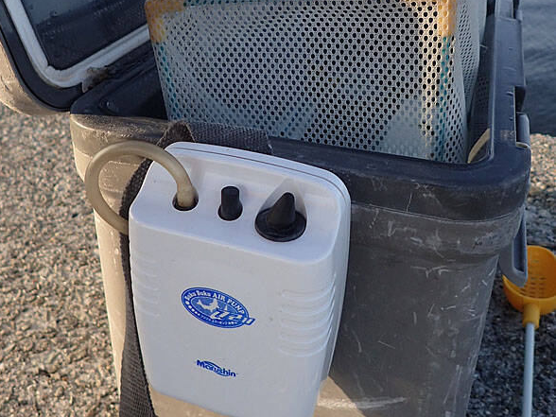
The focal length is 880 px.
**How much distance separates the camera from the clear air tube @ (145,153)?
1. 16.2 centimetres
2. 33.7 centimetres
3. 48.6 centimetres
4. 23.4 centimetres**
3.

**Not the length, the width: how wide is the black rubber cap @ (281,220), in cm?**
2.5 centimetres

